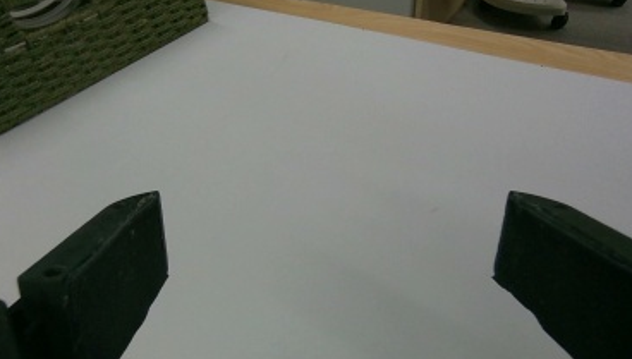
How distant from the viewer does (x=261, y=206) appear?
27.5 cm

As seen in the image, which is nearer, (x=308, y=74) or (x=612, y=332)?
(x=612, y=332)

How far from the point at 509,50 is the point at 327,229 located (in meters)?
0.32

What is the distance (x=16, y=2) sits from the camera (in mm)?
345

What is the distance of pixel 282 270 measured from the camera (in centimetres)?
23.5

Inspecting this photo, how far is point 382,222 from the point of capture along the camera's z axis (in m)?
0.26

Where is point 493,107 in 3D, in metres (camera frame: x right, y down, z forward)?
(0.155, -0.063, 0.335)

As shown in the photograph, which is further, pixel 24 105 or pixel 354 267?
pixel 24 105

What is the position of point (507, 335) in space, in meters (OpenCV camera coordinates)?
(0.100, 0.082, 0.198)

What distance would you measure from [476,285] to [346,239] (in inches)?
3.22

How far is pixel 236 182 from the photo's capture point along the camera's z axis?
0.967ft

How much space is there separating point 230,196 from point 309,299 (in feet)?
0.35

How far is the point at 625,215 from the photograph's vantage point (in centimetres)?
24.6

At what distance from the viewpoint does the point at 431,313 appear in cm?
20.9

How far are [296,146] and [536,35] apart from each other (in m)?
1.66

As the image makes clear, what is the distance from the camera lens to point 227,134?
1.115ft

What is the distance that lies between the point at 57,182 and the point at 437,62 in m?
0.38

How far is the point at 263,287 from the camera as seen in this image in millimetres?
228

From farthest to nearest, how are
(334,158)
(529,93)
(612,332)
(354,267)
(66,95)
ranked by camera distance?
(66,95)
(529,93)
(334,158)
(354,267)
(612,332)

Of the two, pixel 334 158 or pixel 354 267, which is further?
pixel 334 158

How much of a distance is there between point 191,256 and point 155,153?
12.6 centimetres

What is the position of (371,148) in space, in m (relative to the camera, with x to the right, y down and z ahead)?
(0.045, -0.025, 0.310)

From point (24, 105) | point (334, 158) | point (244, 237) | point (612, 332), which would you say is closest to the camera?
point (612, 332)
